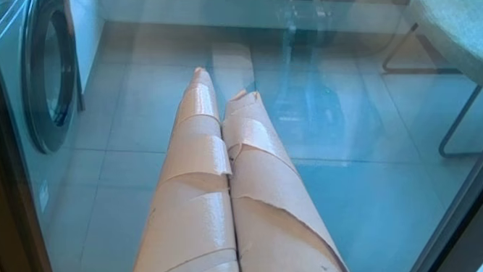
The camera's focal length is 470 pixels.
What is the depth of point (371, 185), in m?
0.825
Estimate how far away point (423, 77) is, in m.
0.669
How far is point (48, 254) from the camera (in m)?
1.005
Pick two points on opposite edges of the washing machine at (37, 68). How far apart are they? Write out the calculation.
True size ≈ 11.8 cm
Opposite edges: (0, 75), (77, 61)
Size in the image = √((77 − 0)² + (75 − 61)²) = 78 px
